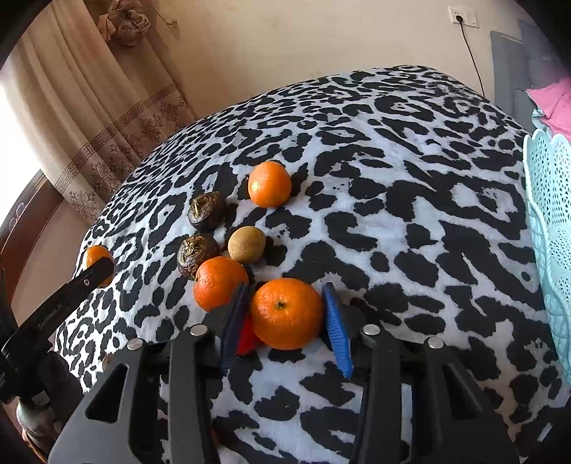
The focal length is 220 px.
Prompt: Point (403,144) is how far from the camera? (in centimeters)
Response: About 17.4 cm.

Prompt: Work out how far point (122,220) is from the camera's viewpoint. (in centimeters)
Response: About 29.4 cm.

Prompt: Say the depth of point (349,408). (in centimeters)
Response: About 8.3 cm.

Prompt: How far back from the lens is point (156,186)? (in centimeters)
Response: About 30.9 cm.

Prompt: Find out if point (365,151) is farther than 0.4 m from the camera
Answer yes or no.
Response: No.

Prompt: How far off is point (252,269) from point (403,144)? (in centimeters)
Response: About 17.8 cm.

